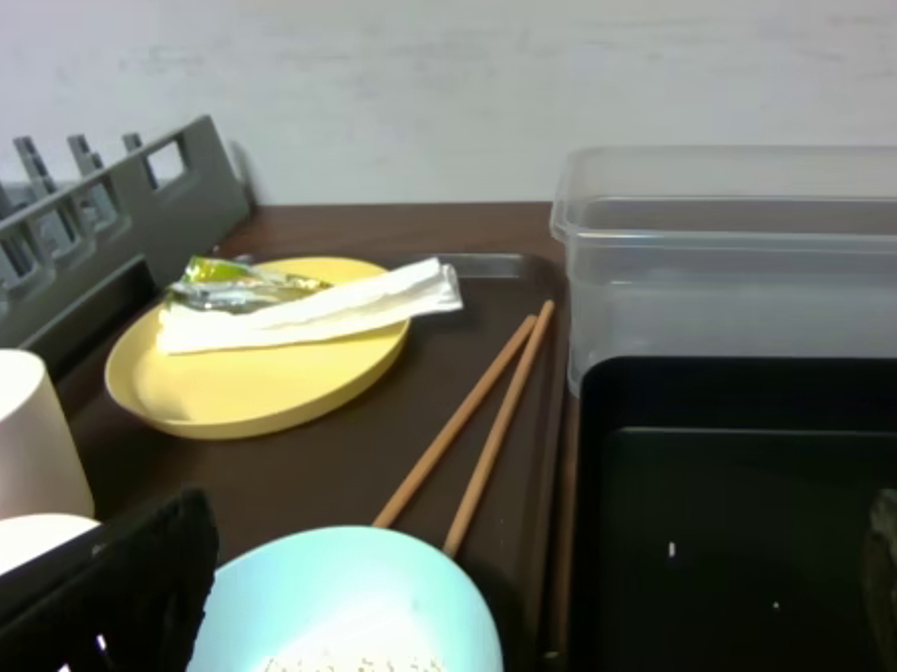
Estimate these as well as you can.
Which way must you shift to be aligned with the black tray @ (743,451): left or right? Right
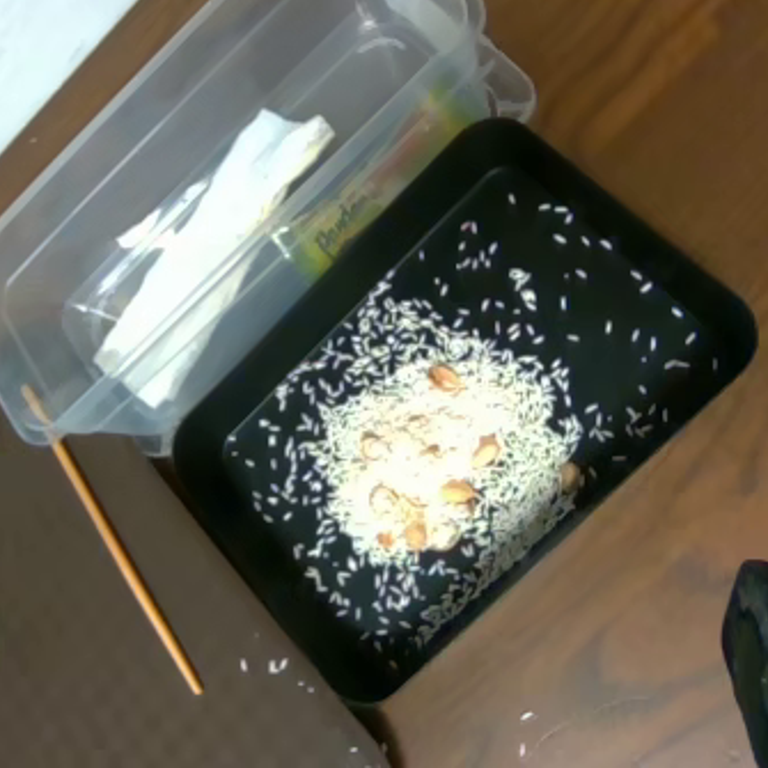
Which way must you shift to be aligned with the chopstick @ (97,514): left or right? Left
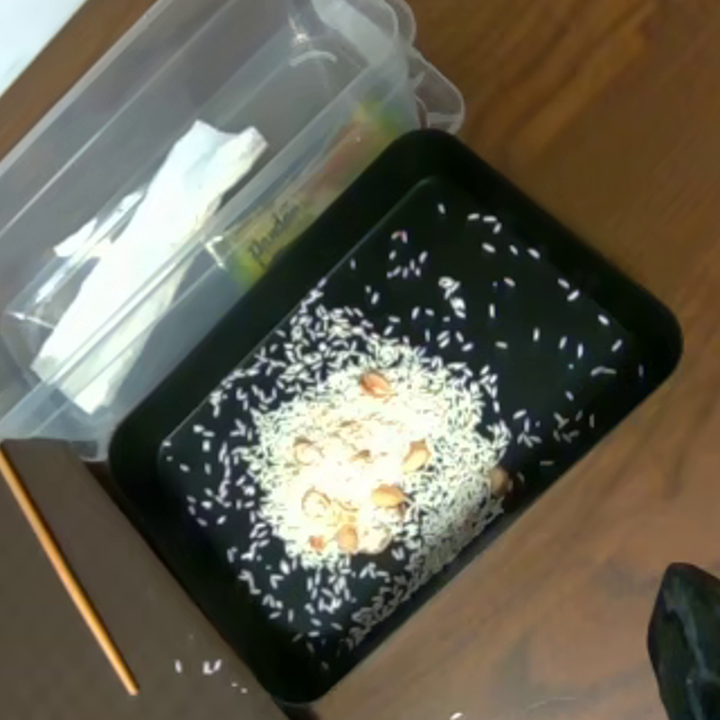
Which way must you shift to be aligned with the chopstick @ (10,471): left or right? Left
